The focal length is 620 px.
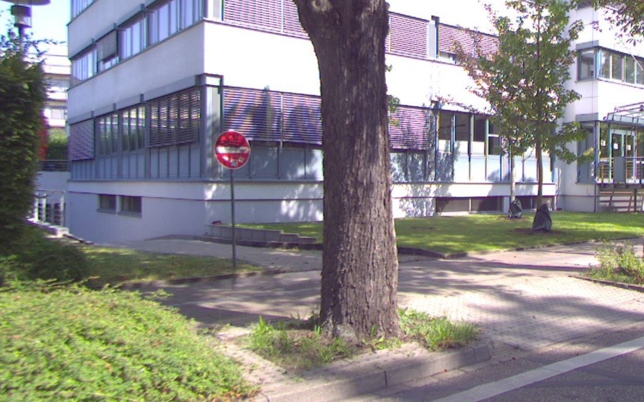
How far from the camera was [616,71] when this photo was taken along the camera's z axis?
28.3 meters

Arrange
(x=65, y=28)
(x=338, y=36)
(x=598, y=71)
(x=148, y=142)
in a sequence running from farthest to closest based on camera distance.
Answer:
(x=65, y=28) → (x=598, y=71) → (x=148, y=142) → (x=338, y=36)

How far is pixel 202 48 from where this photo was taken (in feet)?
58.6

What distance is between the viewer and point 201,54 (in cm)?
1786

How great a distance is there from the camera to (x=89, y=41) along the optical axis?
28411mm

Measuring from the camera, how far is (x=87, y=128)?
2913 cm

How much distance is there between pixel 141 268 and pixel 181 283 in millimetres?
1228

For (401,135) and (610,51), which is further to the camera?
(610,51)

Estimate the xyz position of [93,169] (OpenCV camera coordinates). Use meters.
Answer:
(-9.55, -1.33, 28.59)

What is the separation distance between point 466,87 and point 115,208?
14.1 m

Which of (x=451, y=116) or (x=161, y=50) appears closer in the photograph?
(x=161, y=50)

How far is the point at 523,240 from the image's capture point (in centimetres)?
1373

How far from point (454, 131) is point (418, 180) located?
20.0 feet

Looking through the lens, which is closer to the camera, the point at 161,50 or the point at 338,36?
the point at 338,36

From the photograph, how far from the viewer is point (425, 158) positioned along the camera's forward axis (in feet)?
72.8

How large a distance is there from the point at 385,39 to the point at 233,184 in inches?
501

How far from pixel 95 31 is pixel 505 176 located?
18057 mm

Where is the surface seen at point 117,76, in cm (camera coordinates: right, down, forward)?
(-757, -455, 2502)

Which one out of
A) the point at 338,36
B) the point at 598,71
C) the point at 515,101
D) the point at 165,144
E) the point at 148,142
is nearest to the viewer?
the point at 338,36

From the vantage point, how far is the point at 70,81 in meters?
32.4

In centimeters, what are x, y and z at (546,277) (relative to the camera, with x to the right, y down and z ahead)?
(346, 115, 927)

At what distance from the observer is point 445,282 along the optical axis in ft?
29.4

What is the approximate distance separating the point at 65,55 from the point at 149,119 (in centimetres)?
1298
